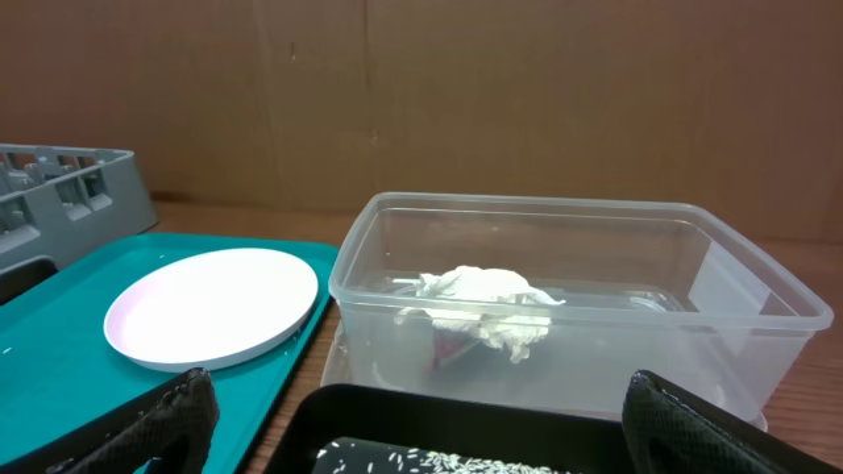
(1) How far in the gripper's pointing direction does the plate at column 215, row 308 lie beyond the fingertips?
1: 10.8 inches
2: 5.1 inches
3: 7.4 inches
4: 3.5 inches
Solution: 1: 10.8 inches
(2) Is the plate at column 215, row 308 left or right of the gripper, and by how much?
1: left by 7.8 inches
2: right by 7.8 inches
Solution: 1: left by 7.8 inches
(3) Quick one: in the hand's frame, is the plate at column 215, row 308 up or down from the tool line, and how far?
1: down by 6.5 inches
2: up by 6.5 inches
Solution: 1: down by 6.5 inches
